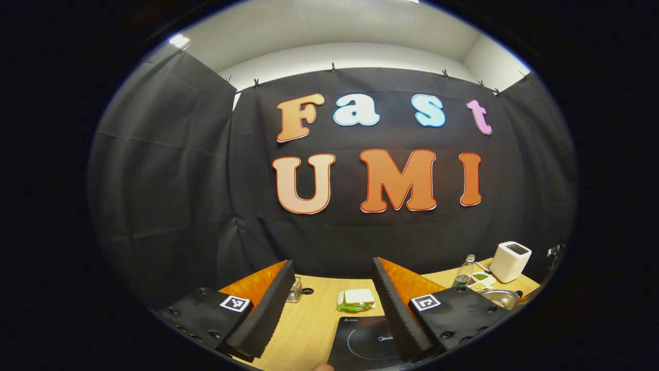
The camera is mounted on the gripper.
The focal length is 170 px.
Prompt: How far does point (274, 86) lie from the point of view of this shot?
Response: 33.5 inches.

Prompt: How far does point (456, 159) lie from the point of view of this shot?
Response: 24.8 inches.

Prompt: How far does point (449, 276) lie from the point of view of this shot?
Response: 19.2 inches.

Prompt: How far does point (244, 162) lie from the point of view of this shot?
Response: 34.1 inches.

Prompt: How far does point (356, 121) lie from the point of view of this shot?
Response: 29.2 inches.

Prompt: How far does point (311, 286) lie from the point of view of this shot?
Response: 24.9 inches.

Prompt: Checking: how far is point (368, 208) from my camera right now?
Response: 28.0 inches.

